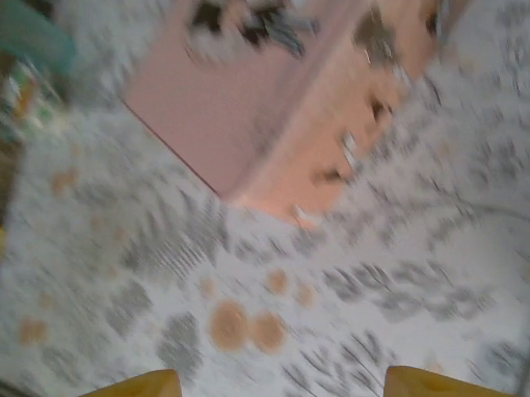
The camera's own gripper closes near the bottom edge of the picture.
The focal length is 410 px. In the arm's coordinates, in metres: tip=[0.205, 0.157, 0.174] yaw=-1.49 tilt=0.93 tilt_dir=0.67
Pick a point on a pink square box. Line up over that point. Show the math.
Pink square box: pixel (275, 100)
Where the gripper would land: (460, 367)
Gap right in the picture ~ -0.057 m
Gap up in the picture ~ 0.145 m
Picture right, in the arm's axes = (cos(yaw), sin(yaw)) = (cos(-1.49), sin(-1.49)) = (0.081, -0.997)
Picture up, in the arm's axes = (-sin(yaw), cos(yaw)) = (0.997, 0.081)
Move = gap right * picture right + gap up * picture up = -0.057 * (0.081, -0.997) + 0.145 * (0.997, 0.081) = (0.140, 0.069) m
New position = tip + move = (0.205, 0.157) + (0.140, 0.069) = (0.345, 0.226) m
Distance to move = sqrt(0.140**2 + 0.069**2) = 0.156 m
Lined up before the move (within 0.02 m)? 0.156 >= 0.02, so no
